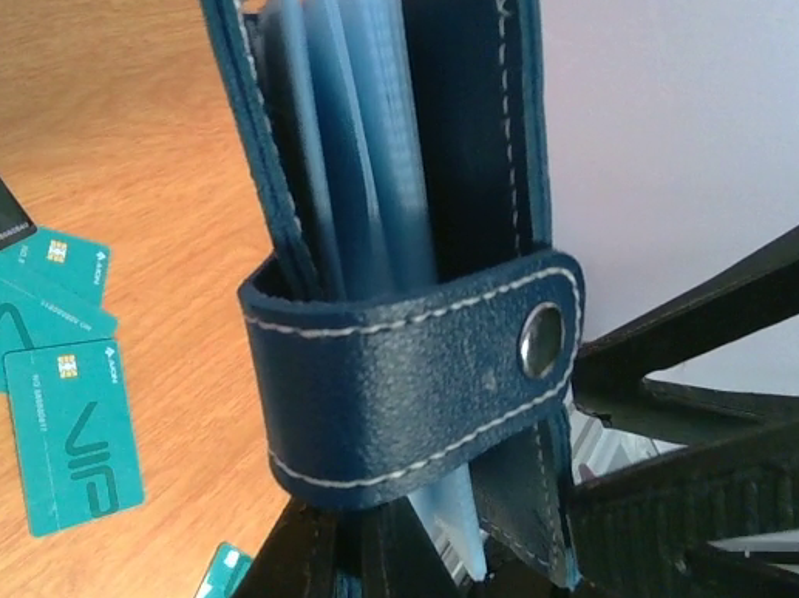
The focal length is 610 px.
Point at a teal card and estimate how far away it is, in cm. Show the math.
Location: (73, 424)
Edge pixels: (59, 346), (89, 522)
Size in the image = √((89 - 59)² + (522 - 346)²) = 179 px
Actual size ≈ 8.5 cm
Depth = focal length × actual size / size in the image = 610 × 8.5 / 179 = 29.0 cm
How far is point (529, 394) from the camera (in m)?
0.076
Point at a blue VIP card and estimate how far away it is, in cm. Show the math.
Location: (73, 261)
Edge pixels: (44, 277), (57, 231)
Size in the image = √((57 - 44)² + (277 - 231)²) = 48 px
Actual size ≈ 2.5 cm
Depth = focal length × actual size / size in the image = 610 × 2.5 / 48 = 31.8 cm
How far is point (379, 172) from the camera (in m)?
0.074
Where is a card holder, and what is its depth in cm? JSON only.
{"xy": [343, 370], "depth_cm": 6.2}
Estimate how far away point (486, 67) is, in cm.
6.9
